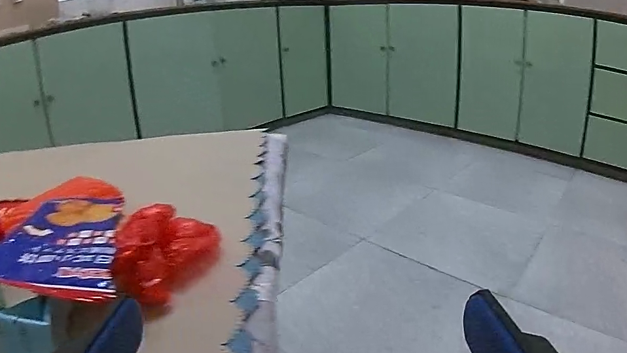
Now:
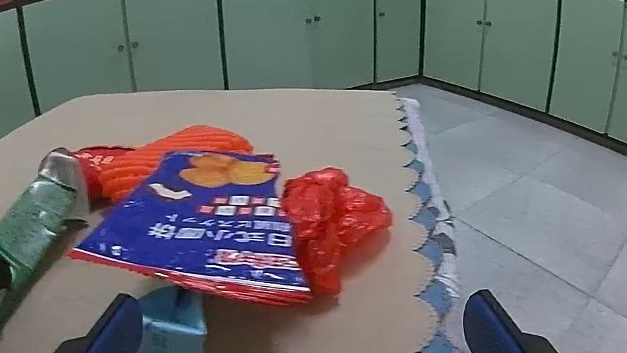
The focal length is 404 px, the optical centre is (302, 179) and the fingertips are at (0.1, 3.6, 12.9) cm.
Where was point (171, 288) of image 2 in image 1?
[36, 298]
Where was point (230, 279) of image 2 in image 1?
[62, 286]
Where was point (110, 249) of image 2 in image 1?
out of view
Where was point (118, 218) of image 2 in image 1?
[0, 251]
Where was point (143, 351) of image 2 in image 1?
[16, 341]
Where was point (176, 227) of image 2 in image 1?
[37, 255]
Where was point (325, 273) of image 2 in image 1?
[151, 286]
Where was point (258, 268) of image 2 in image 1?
[82, 278]
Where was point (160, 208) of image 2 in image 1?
[30, 243]
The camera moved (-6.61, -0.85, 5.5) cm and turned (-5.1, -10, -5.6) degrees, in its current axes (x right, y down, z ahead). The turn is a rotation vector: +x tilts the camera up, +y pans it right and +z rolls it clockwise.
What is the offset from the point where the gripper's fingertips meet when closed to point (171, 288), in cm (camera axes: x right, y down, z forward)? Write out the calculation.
Match in image 1: (36, 298)
Lens distortion: too large to triangulate
Depth by eye ≈ 15.3 cm
Right of the camera ≈ -5.3 cm
Down from the camera ≈ 4.4 cm
Offset = (right, down, depth) − fingertips = (-5.3, 4.4, 15.3) − (0.1, 3.6, 12.9) = (-5.4, 0.8, 2.4) cm
Would closing now pinch that exact spot? no
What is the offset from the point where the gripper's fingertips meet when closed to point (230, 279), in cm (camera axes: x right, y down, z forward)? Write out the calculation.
Match in image 1: (62, 286)
Lens distortion: too large to triangulate
Depth by eye ≈ 13.7 cm
Right of the camera = (x − centre x) × depth / focal length = (230 − 302) × 13.7 / 404 = -2.4 cm
Down from the camera = (y − centre y) × depth / focal length = (279 − 179) × 13.7 / 404 = 3.4 cm
Offset = (right, down, depth) − fingertips = (-2.4, 3.4, 13.7) − (0.1, 3.6, 12.9) = (-2.5, -0.2, 0.8) cm
Would closing now pinch that exact spot? maybe
